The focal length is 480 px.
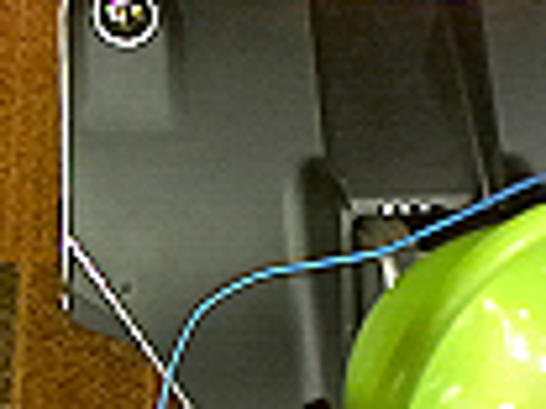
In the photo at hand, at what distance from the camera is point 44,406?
2.095 feet

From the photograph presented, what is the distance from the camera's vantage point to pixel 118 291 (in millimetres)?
380

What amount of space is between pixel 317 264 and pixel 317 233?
38 millimetres

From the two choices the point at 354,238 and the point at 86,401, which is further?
the point at 86,401

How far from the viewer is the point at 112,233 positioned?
0.40 metres

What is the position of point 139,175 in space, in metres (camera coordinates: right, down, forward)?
(-0.117, -0.025, 0.414)

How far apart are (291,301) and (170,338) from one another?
4.13 inches

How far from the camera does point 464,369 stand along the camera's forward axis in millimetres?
145

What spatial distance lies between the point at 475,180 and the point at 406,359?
0.44 m

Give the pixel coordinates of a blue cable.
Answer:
(291, 270)

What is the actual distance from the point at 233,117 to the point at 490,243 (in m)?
0.35

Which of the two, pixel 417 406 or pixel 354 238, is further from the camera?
pixel 354 238

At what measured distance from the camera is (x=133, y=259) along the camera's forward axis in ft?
1.30

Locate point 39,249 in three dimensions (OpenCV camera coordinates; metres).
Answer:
(-0.322, 0.062, 0.643)

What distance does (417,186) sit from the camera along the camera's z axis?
1.585 ft

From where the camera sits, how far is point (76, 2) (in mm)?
391

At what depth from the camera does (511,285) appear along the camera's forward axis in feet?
0.46

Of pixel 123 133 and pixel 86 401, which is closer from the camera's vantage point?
pixel 123 133
